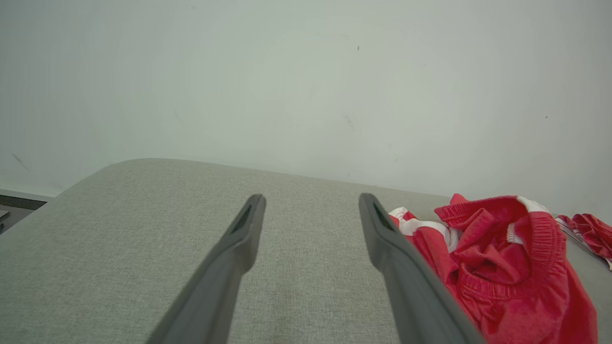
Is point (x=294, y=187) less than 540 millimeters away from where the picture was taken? yep
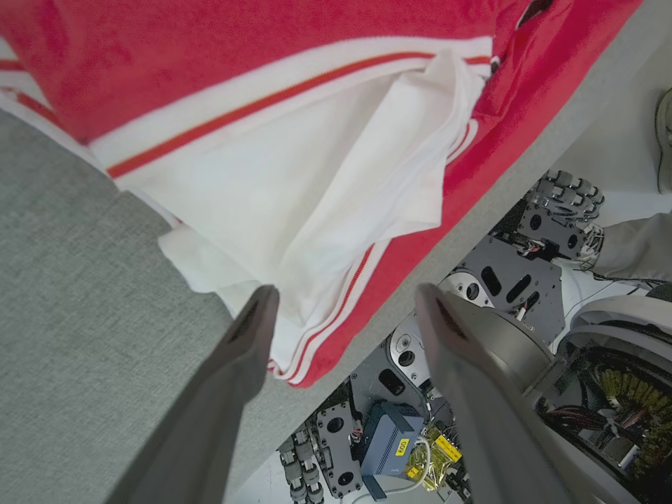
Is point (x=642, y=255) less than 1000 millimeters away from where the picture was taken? yep
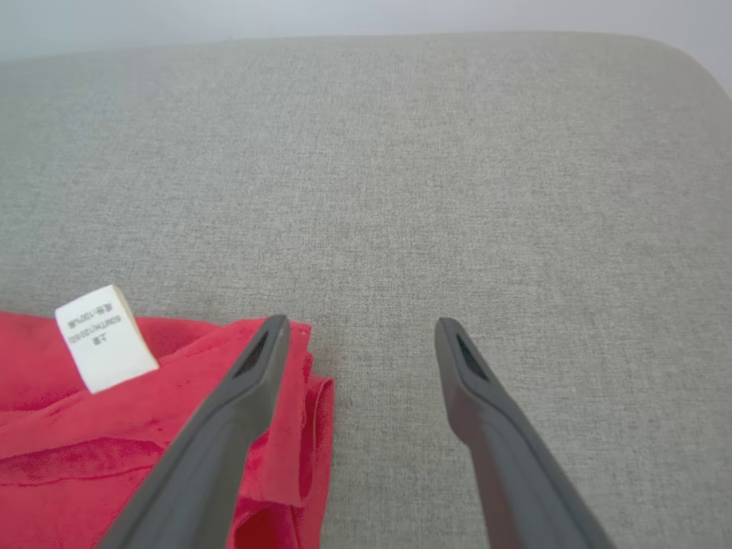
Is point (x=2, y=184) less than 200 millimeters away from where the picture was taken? nope
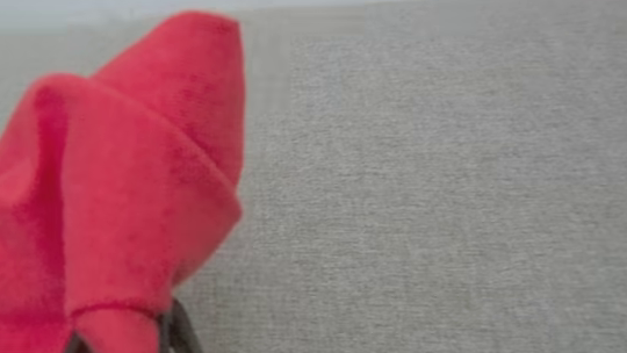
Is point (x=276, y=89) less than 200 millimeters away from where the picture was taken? nope
